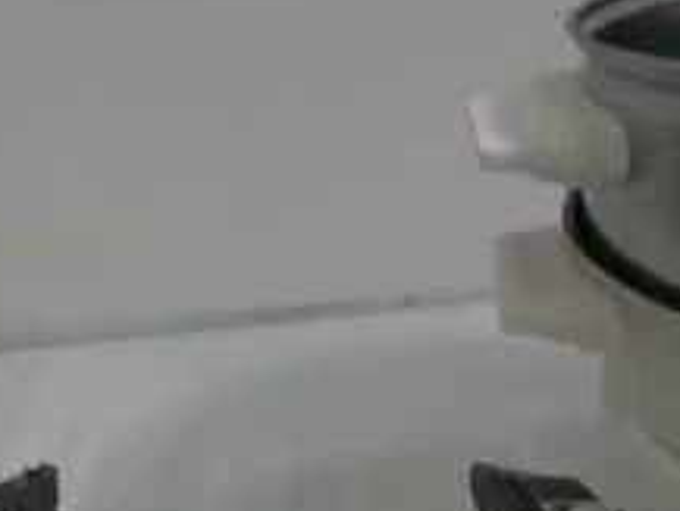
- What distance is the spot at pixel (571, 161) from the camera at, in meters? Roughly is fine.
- Around 0.32 m.
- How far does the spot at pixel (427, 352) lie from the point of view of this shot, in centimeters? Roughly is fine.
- The depth is 63 cm.
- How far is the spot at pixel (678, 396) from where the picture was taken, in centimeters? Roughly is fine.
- 32 cm from the camera.
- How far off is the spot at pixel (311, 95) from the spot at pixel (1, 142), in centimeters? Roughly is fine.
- About 20 cm, straight-line.
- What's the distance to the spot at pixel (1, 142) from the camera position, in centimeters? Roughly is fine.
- The camera is 65 cm from the spot at pixel (1, 142).
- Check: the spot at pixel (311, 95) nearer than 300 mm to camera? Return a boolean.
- False
